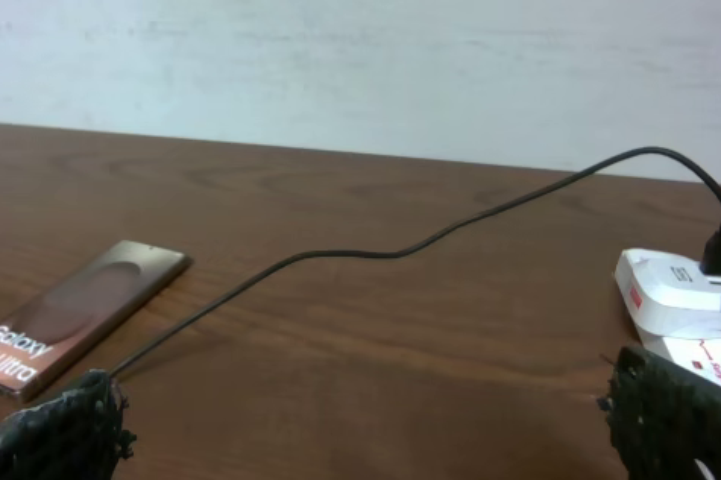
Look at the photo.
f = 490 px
Q: how far ahead of the gripper tips is the phone at column 20, row 356 along its axis
a) 27.8 centimeters
b) 17.9 centimeters
A: b
Q: Operator check: the phone at column 20, row 356 left or right of TCP?
a) right
b) left
A: b
Q: does the white plug at column 688, row 304 fall within 20 centimeters of gripper tips
a) No
b) Yes
A: a
